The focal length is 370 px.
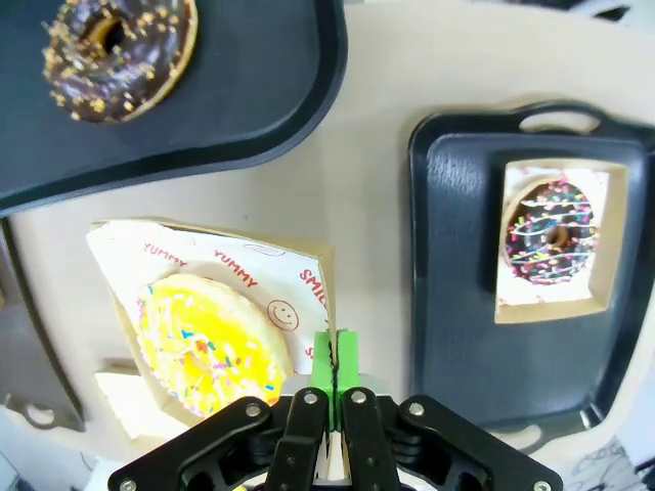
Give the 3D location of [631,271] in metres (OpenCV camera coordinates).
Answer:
(0.335, 0.019, 0.320)

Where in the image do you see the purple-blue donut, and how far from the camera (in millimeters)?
[552, 247], 273 millimeters

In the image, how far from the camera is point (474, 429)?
0.085 metres

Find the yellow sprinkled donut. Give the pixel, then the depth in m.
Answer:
(210, 351), 0.155 m

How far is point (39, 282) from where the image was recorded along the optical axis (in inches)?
14.86

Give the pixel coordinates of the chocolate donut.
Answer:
(114, 42)

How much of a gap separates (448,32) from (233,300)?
0.270 meters

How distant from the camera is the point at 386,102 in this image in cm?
28.6

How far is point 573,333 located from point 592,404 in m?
0.145

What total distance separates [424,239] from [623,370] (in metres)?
0.324

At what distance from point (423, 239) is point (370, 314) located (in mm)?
93

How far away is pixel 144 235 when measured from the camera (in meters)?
0.146

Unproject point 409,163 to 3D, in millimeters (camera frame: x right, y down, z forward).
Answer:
(61, -72, 282)

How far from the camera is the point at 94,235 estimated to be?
15.4 centimetres

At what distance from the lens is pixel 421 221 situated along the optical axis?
30.8cm

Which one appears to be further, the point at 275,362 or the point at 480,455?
the point at 275,362

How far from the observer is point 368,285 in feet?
1.139

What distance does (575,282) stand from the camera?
12.52 inches

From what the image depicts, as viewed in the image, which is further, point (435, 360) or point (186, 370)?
point (435, 360)

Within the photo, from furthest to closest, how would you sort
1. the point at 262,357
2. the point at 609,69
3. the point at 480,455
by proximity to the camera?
the point at 609,69 → the point at 262,357 → the point at 480,455
